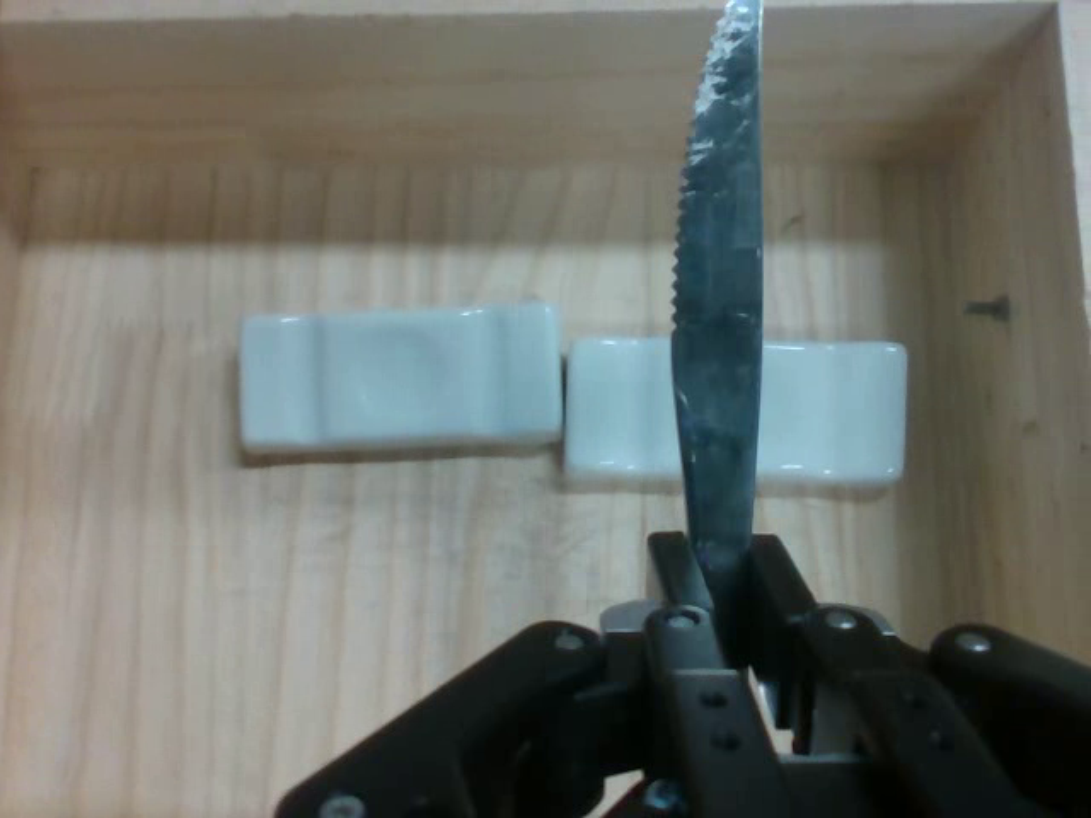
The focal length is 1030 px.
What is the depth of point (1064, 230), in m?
0.267
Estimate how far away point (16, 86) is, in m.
0.326
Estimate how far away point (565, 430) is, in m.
0.333
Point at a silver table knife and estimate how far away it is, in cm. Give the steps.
Position in the image: (718, 341)
Opposite edges: (675, 308), (762, 308)
Size in the image = 762 − 675 = 87 px
True size ≈ 1.4 cm
Distance = focal length × true size ÷ size in the image = 1030 × 1.4 ÷ 87 = 16.6 cm
